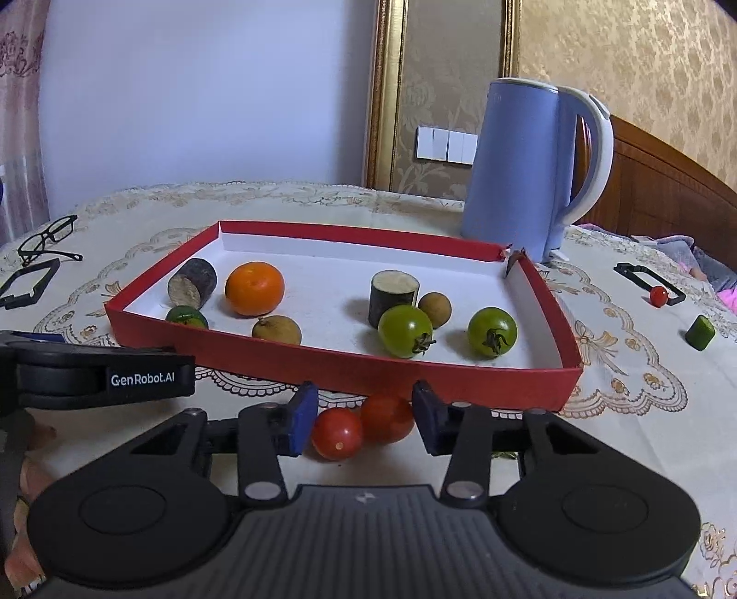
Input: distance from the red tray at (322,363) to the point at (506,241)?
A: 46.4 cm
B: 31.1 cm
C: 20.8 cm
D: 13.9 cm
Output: B
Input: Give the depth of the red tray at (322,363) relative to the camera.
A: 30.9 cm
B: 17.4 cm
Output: B
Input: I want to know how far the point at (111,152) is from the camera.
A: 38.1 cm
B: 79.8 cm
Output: B
